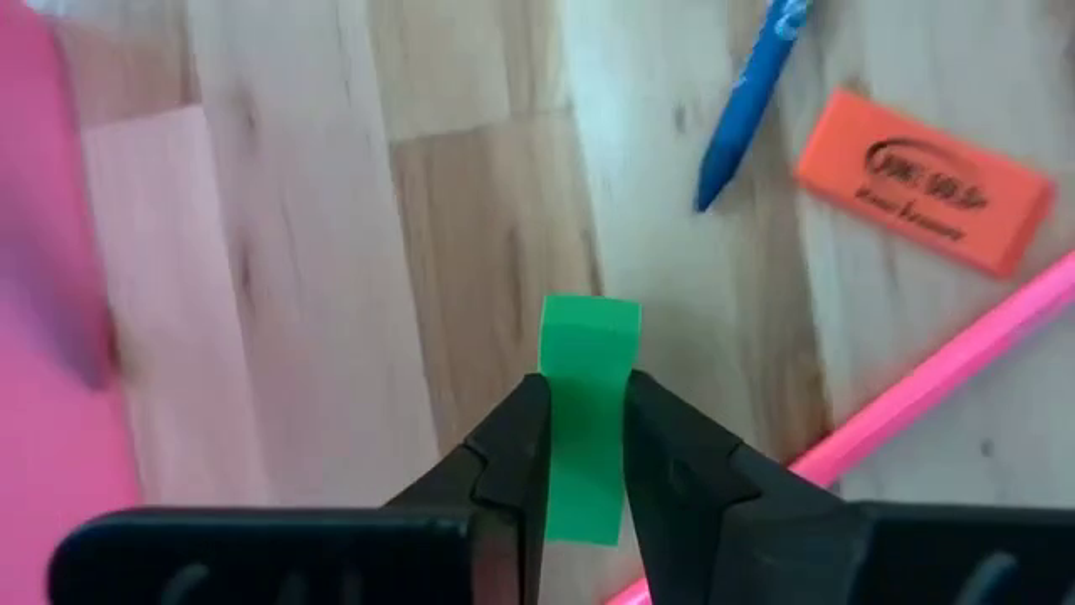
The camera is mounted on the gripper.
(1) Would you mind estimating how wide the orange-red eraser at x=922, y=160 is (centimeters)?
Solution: 2.1 centimeters
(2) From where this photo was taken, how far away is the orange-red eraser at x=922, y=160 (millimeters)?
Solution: 108 millimeters
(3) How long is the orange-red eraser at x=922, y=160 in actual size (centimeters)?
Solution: 4.8 centimeters
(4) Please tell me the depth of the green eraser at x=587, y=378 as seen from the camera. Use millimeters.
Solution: 98 millimeters
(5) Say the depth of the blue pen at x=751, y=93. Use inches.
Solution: 4.4 inches
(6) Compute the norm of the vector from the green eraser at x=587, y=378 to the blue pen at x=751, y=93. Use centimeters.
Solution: 6.8 centimeters
